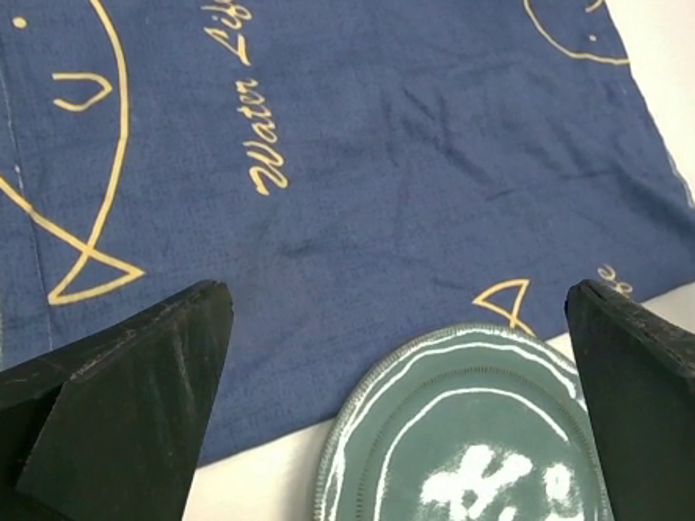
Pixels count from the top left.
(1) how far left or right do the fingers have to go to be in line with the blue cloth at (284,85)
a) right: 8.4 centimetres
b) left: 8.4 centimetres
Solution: b
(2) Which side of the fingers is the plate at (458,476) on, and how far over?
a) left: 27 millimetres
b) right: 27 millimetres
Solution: b
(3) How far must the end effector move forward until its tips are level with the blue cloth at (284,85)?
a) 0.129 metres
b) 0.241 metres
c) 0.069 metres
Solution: b
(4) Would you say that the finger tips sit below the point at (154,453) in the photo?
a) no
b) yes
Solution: a
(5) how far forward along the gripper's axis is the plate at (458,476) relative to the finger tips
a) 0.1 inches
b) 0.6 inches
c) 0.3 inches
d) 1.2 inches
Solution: d
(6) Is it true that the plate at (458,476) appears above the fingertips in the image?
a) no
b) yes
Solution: a
